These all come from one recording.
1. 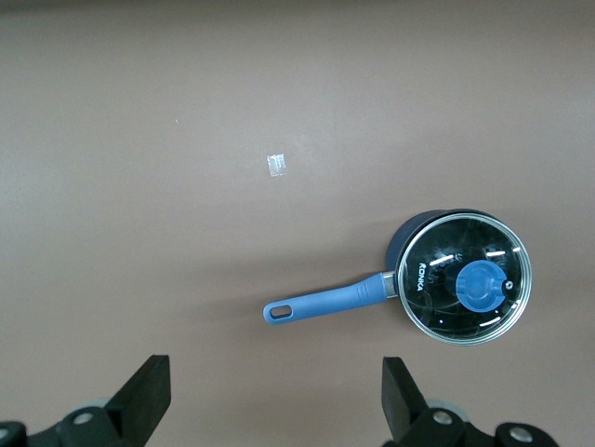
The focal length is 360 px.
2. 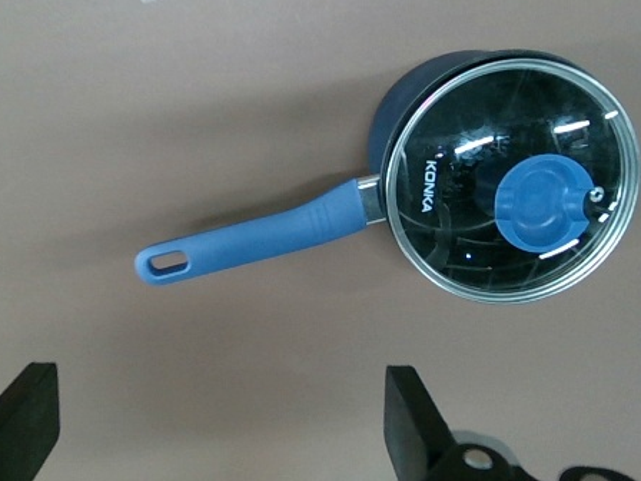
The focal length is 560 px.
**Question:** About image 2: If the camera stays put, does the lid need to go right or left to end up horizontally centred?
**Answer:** left

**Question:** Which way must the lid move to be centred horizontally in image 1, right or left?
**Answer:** left

